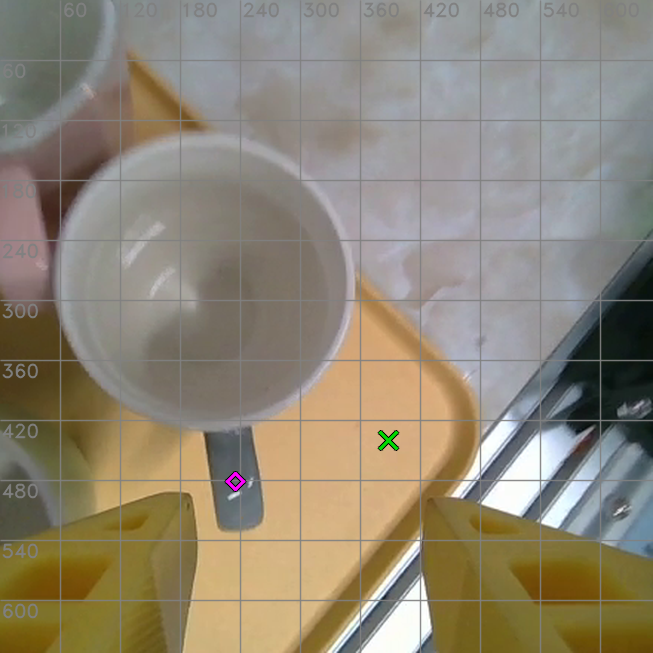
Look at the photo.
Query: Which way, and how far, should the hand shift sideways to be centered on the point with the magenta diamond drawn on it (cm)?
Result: left by 2.1
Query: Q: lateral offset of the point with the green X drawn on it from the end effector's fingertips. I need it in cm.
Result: right by 3.6
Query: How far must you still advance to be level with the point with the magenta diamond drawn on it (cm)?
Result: 6.1
